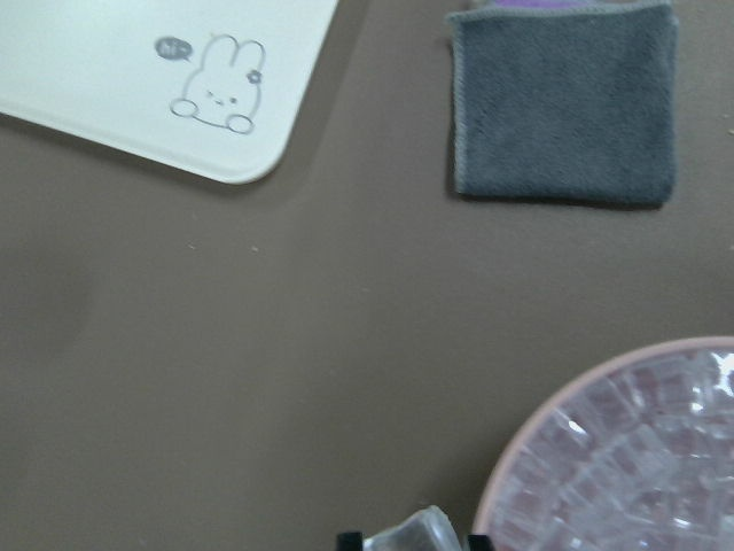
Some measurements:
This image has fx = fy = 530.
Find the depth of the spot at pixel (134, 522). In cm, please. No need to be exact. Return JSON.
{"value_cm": 32}
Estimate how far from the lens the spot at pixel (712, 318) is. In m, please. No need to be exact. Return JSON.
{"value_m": 0.29}
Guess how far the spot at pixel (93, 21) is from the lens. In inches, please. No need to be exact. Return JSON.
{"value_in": 15}
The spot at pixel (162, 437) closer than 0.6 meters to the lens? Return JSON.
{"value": true}
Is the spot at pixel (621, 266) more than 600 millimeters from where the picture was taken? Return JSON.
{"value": false}
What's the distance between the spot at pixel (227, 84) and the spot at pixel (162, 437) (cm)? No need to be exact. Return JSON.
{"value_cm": 23}
